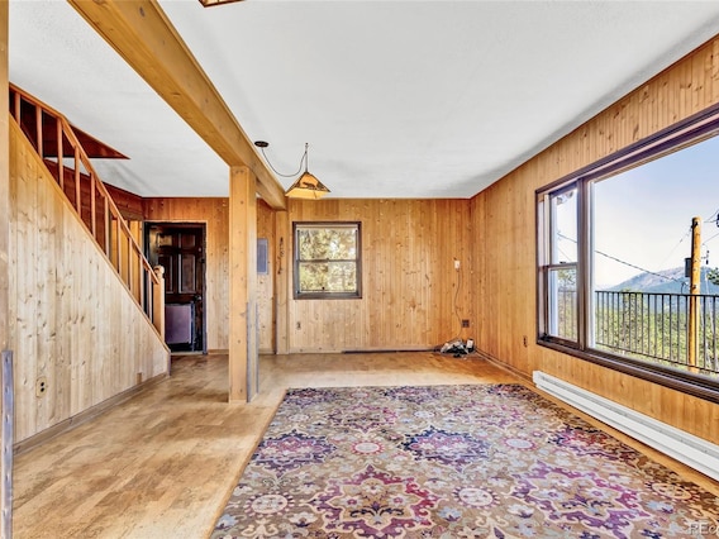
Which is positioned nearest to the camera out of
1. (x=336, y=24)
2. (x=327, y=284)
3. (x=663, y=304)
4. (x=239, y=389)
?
(x=336, y=24)

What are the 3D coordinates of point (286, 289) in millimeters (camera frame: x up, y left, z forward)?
(-329, 1226, 6336)

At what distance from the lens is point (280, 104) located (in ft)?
9.52

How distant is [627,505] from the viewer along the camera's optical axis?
1.91 metres

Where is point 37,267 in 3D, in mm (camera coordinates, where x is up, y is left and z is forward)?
(15, 2429, 2860)

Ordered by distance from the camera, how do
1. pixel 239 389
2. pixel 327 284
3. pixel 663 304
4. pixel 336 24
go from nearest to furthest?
pixel 336 24 → pixel 663 304 → pixel 239 389 → pixel 327 284

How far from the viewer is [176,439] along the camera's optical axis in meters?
2.85

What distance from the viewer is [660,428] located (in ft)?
8.14

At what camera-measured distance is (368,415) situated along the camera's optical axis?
10.8ft

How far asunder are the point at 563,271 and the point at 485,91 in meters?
2.18

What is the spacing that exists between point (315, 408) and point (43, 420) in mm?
2072

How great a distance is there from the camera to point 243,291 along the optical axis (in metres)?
3.77

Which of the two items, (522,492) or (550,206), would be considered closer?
(522,492)

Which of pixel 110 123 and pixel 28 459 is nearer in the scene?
pixel 28 459

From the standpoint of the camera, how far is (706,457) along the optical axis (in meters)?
2.14

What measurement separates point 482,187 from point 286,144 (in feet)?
10.7

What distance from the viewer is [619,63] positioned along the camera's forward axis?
2.37m

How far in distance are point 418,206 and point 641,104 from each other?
388cm

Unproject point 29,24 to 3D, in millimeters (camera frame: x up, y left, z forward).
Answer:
(1282, 1723, 1982)

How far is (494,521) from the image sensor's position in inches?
71.5

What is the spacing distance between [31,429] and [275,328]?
3729 millimetres

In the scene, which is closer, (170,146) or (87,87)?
(87,87)

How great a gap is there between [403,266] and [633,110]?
4.03 m
